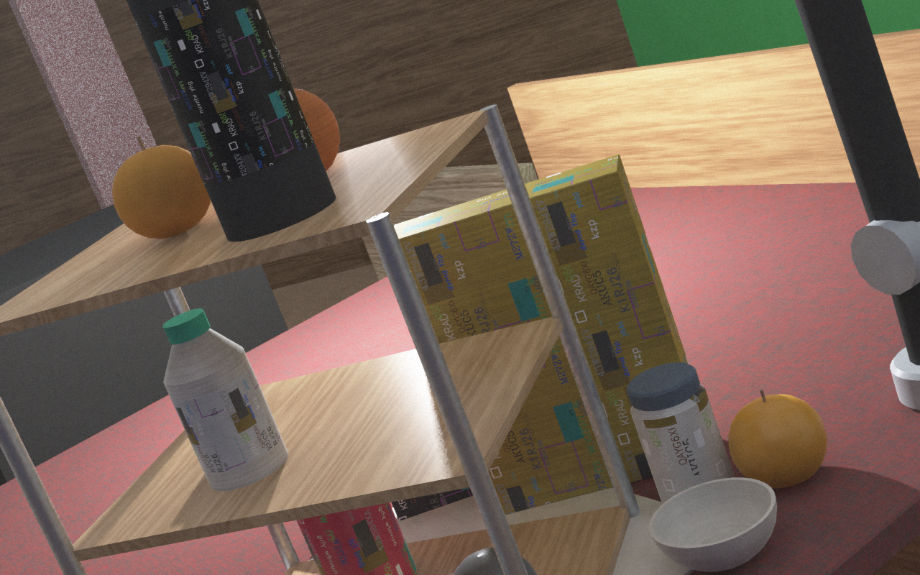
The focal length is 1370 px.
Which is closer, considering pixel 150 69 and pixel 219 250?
pixel 219 250

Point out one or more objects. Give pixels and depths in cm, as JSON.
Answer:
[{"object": "bottle", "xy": [221, 405], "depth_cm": 93.7}, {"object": "jar", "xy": [677, 428], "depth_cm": 104.2}]

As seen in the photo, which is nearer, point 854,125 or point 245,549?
point 854,125

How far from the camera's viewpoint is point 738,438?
104.9cm

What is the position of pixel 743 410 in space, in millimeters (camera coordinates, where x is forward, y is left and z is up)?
(1062, -220, -96)

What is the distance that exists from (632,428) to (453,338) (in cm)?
16.7

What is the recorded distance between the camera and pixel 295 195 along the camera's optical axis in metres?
0.856

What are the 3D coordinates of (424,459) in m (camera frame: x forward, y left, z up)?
(0.886, 0.023, -0.112)

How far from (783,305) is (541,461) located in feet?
1.284

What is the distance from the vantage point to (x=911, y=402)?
1.101m

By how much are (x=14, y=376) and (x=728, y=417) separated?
4.335 feet

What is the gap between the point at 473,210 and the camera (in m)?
1.117

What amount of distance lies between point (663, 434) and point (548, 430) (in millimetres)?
134

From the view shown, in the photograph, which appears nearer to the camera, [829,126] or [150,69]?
[829,126]

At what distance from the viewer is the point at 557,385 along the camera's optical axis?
3.732ft

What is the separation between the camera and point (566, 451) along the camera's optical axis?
1157mm

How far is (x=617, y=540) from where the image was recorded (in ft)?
3.475

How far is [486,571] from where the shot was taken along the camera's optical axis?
3.119ft
